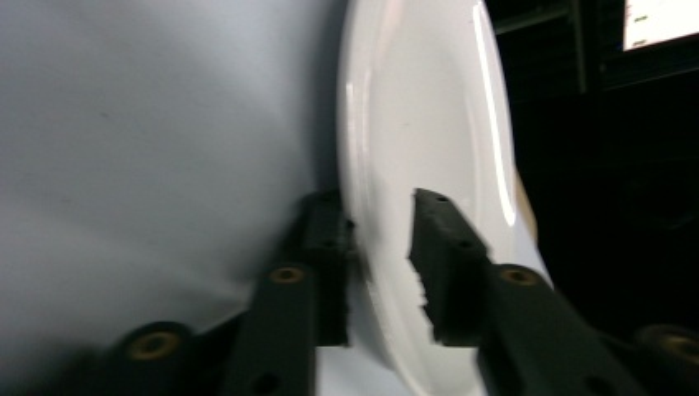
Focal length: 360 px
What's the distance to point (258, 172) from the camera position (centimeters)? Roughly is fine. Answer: approximately 9 cm
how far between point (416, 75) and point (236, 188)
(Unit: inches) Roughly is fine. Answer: approximately 4 in
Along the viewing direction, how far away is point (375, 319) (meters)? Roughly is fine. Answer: approximately 0.10 m
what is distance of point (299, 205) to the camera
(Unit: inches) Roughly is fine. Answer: approximately 4 in
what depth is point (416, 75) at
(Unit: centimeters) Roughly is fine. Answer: approximately 16 cm
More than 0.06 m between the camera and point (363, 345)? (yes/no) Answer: yes
